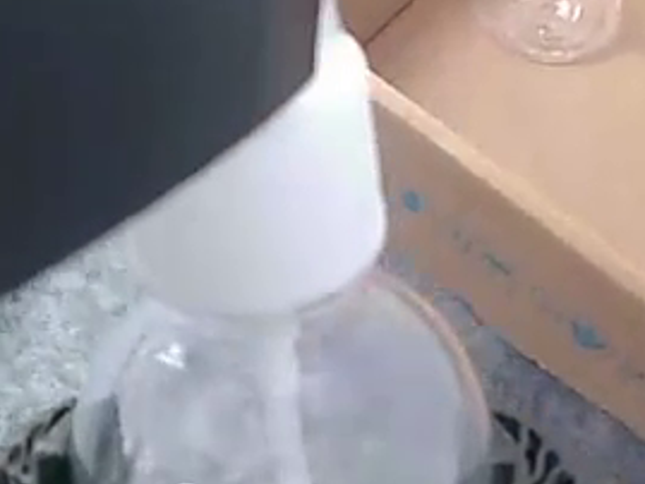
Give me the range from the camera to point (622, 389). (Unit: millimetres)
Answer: 236 mm
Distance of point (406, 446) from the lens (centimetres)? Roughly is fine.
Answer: 11 cm
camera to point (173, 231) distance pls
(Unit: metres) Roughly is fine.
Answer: 0.10 m
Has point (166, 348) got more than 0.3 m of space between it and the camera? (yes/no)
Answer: no
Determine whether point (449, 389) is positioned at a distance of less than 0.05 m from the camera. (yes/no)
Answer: no
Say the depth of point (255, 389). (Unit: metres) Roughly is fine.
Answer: 0.11 m
